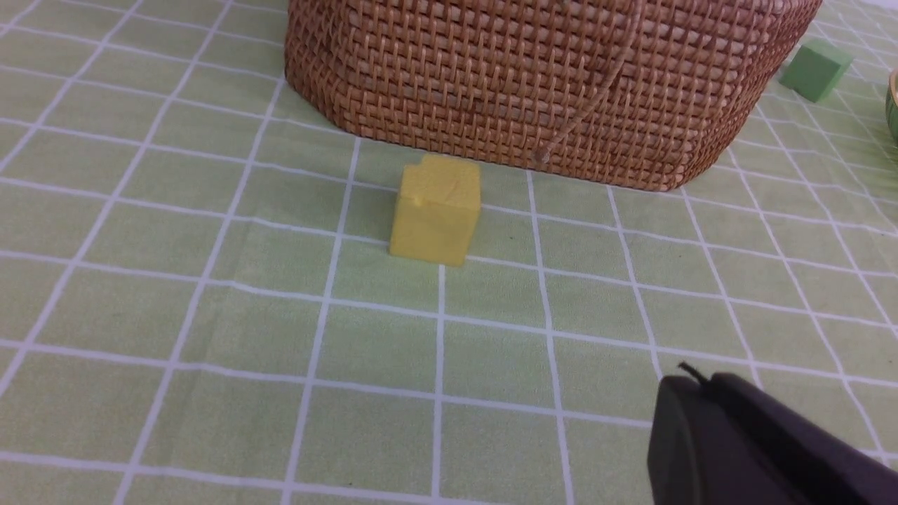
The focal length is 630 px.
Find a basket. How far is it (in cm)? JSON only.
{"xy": [546, 78], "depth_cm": 30.7}
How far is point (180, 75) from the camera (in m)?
0.324
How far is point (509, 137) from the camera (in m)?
0.330
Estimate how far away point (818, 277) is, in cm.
36.4
